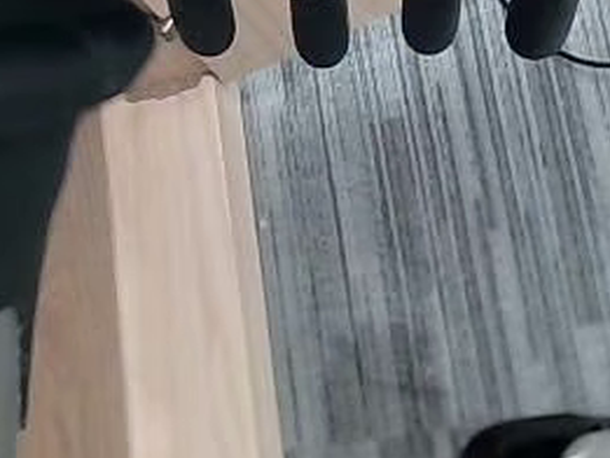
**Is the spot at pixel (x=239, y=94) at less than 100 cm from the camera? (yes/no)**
Yes

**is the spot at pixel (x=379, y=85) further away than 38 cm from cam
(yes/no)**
Yes

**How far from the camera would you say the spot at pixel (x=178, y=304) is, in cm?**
About 62.6 cm from the camera.

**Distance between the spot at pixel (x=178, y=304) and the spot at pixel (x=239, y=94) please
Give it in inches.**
roughly 8.5 in

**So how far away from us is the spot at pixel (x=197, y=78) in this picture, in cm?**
64.0 cm.

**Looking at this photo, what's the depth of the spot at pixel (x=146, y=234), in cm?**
The camera is 64.3 cm from the spot at pixel (x=146, y=234).

